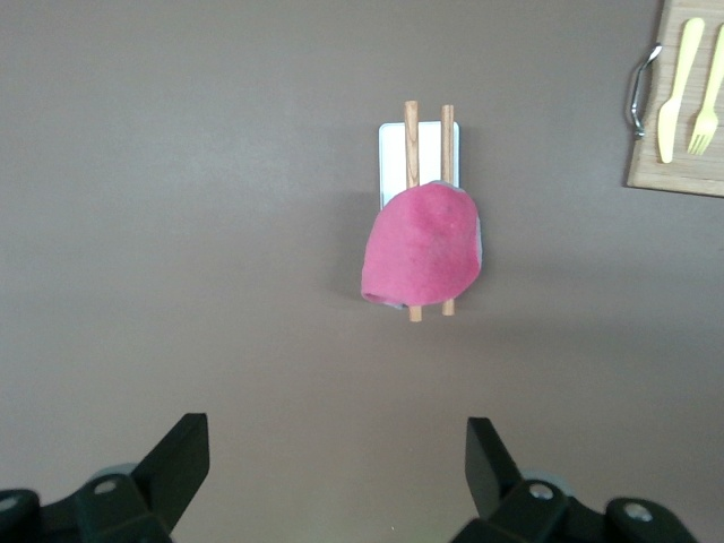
| the spot at pixel [197, 49] depth value | 59.0 cm |
| the spot at pixel [285, 109] observed depth | 59.8 cm |
| the spot at pixel [255, 384] distance from viewpoint | 66.3 cm |
| distance camera to the spot at pixel [527, 436] | 65.5 cm |
| measured depth of the spot at pixel [516, 29] | 56.8 cm |
| measured depth of the spot at pixel [284, 242] | 62.7 cm |
| distance from camera to the spot at pixel [516, 378] | 64.2 cm |
